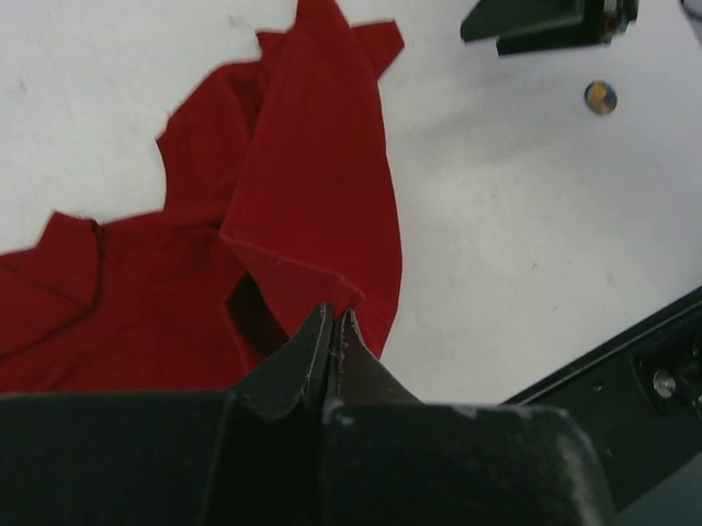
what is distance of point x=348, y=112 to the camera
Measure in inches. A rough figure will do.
16 in
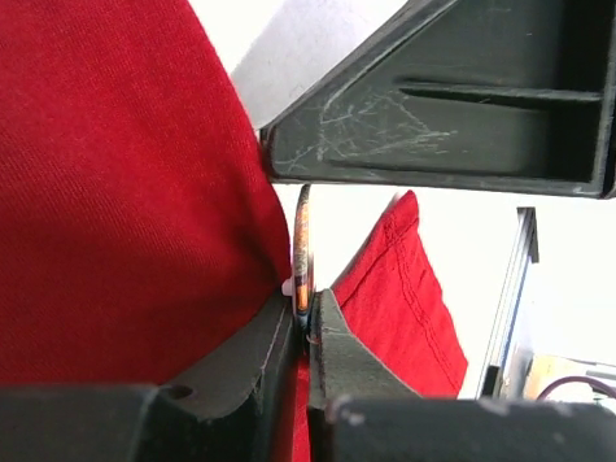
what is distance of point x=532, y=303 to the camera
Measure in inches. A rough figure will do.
26 in
